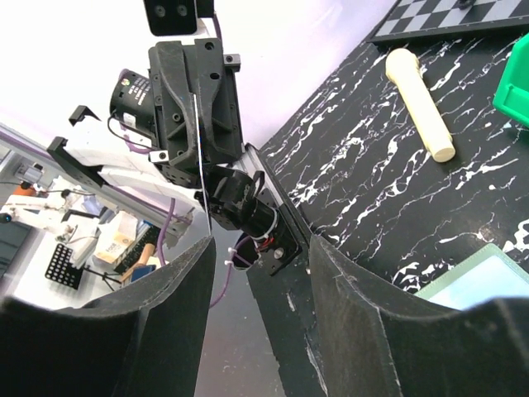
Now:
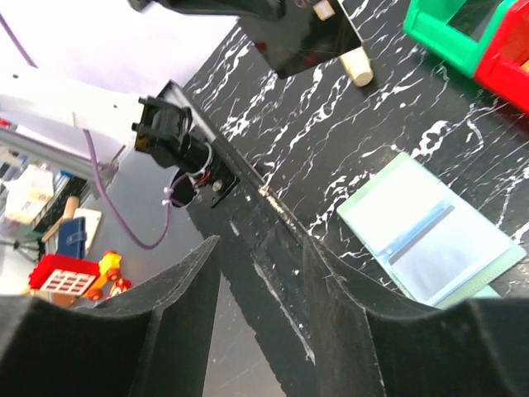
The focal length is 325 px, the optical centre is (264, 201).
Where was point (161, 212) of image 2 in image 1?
[223, 271]
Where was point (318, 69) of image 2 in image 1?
[393, 140]
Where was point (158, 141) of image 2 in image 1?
[220, 207]
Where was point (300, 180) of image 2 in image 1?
[365, 260]
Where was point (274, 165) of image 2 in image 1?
[338, 238]
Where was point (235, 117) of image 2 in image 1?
[303, 183]
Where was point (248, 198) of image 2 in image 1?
[308, 271]
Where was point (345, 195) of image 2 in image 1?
[417, 286]
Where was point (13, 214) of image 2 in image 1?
[101, 253]
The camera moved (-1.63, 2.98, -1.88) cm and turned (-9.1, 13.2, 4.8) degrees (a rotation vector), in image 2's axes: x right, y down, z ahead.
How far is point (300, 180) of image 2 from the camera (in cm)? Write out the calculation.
Same point in image 1: (365, 260)
Lens distortion: small
Corrected for the turn = (365, 260) rotated by (9.1, -13.2, -4.8) degrees = (288, 201)
Disparity in y = 201 - 180 = 21 px
Pixels from centre = 201 - 201 = 0 px
Depth = (focal length * move down - pixels from centre * move ahead) / disparity = (325 * 2.98 - 0 * (-1.88)) / 21 = (968.5 - 0) / 21 = 968.5 / 21 = 46.1 cm
